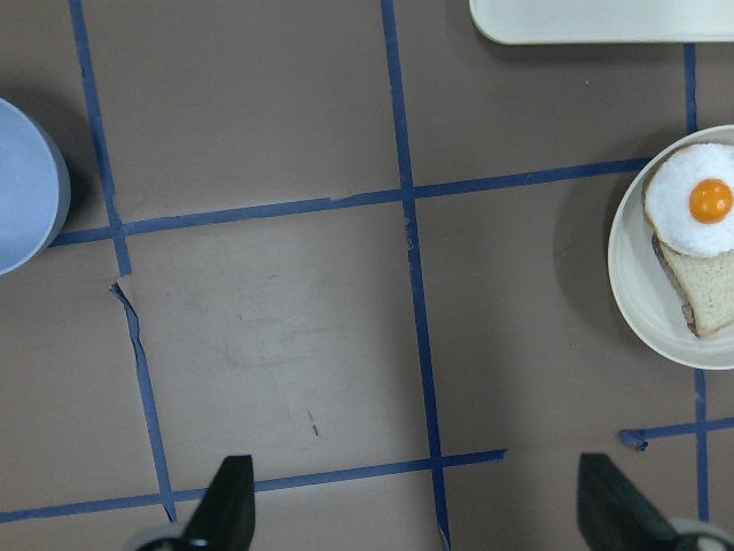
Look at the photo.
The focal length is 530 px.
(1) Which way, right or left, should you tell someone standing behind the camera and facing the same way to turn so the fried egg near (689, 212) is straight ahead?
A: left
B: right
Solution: B
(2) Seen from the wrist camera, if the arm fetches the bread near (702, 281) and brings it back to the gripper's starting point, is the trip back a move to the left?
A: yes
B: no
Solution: A
